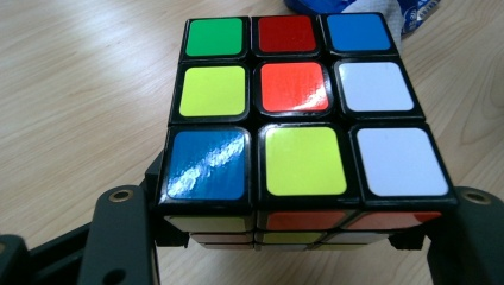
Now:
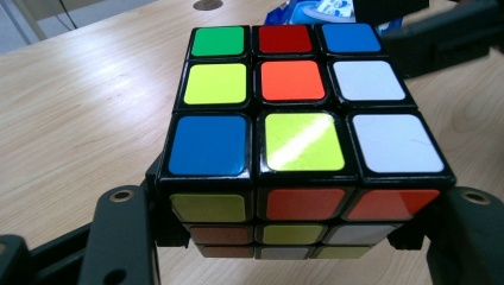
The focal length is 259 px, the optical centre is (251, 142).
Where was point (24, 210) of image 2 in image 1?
[13, 159]
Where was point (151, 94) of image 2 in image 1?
[154, 42]
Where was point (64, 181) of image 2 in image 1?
[57, 130]
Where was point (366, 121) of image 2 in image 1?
moved
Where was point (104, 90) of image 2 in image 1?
[103, 38]
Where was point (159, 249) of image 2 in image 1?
hidden
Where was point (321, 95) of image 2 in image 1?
moved
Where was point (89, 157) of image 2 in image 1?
[85, 106]
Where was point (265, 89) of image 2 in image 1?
moved
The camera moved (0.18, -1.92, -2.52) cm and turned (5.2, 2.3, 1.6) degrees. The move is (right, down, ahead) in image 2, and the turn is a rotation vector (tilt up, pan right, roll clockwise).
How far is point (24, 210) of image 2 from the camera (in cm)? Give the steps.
In image 1: (13, 159)
Lens distortion: small
Corrected for the turn = (13, 159) rotated by (-5.2, -2.3, -1.6) degrees = (-9, 191)
Parallax in x = -9 - 24 = -33 px
Pixels from centre = -9 - 251 = -260 px
Depth = (focal length * move right - pixels from centre * move ahead) / parallax = (259 * 0.18 - (-260) * (-2.52)) / (-33) = (46.62 - 655.2) / (-33) = -608.58 / (-33) = 18.4 cm
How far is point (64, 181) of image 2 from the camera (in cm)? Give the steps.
In image 1: (57, 130)
Lens distortion: small
Corrected for the turn = (57, 130) rotated by (-5.2, -2.3, -1.6) degrees = (40, 159)
Parallax in x = 40 - 64 = -24 px
Pixels from centre = 40 - 251 = -211 px
Depth = (focal length * move right - pixels from centre * move ahead) / parallax = (259 * 0.18 - (-211) * (-2.52)) / (-24) = (46.62 - 531.72) / (-24) = -485.1 / (-24) = 20.2 cm
